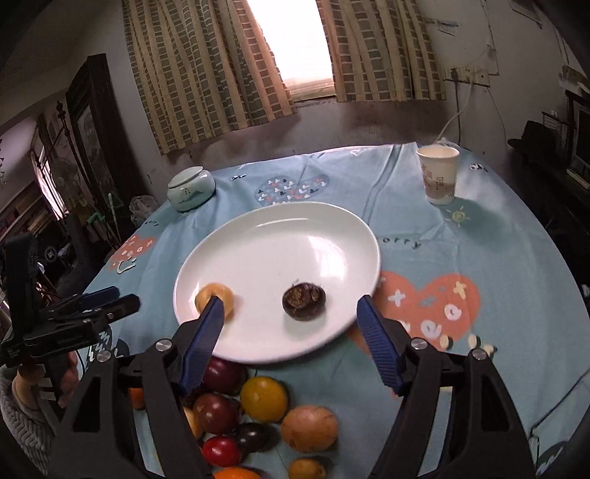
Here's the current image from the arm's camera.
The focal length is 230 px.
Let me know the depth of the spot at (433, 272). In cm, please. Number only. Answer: 21.9
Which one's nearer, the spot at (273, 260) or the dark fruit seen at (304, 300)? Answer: dark fruit seen at (304, 300)
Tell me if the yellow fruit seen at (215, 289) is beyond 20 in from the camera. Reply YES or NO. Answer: NO
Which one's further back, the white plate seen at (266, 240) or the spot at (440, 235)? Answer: white plate seen at (266, 240)
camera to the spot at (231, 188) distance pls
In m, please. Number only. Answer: 0.552
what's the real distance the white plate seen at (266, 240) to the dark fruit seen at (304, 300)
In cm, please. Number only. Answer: 15.5
